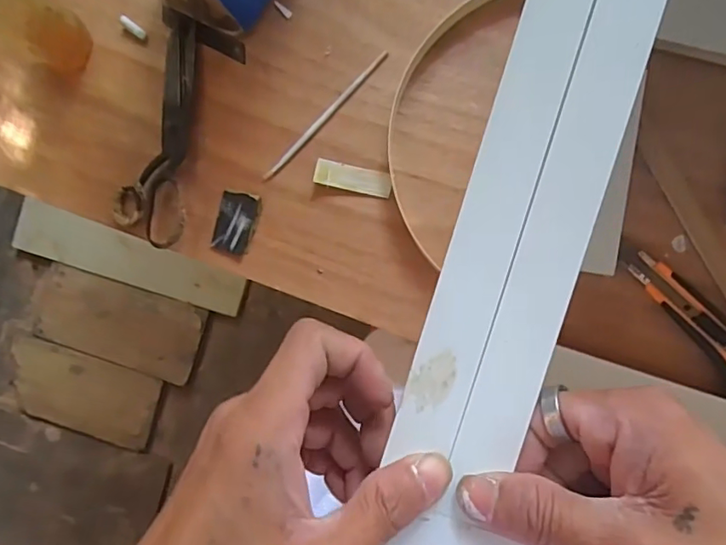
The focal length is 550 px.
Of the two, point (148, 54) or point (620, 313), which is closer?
point (620, 313)

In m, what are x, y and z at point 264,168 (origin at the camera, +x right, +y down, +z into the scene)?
(-0.093, -0.099, 0.529)

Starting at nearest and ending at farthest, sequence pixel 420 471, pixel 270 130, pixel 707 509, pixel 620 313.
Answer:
pixel 707 509 < pixel 420 471 < pixel 620 313 < pixel 270 130

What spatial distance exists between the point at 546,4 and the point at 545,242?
0.084m

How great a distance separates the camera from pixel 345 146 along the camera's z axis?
51.7cm

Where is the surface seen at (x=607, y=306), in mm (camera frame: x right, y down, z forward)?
(210, 30, 466)

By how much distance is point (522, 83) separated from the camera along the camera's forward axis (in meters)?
0.195

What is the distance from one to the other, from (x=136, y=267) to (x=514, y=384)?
1.171 metres

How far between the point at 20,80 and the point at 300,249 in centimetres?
33.8

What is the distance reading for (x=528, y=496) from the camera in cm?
17.7

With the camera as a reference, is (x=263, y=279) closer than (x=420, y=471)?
No

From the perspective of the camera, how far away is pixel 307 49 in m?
0.529

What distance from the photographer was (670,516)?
6.16 inches

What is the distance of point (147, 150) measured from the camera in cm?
55.4

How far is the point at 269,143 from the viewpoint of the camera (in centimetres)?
52.8

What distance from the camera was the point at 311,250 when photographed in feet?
1.728

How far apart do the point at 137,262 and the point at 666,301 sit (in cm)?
107.1

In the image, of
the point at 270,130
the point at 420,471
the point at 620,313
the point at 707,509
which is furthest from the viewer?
the point at 270,130

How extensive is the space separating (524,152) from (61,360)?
1.382 meters

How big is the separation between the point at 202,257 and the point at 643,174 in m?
0.410

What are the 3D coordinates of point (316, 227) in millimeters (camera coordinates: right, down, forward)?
(-44, -42, 525)

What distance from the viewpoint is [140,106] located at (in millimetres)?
555

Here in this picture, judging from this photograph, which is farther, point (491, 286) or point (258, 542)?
point (491, 286)
